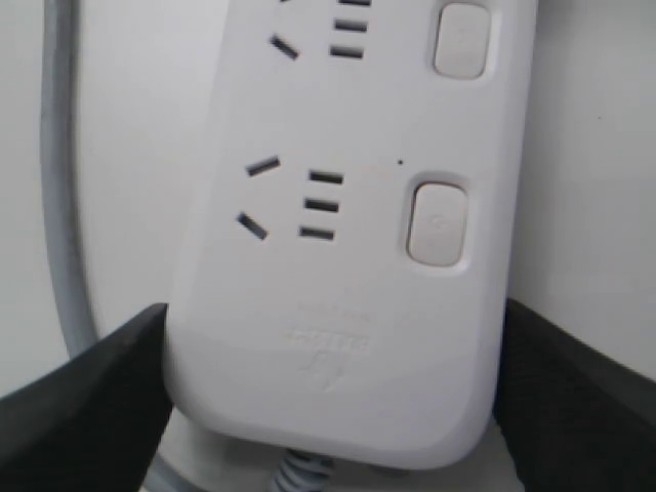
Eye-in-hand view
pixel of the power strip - column 349, row 267
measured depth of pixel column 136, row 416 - 0.093 m
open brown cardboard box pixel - no open brown cardboard box visible
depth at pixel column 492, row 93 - 0.108 m
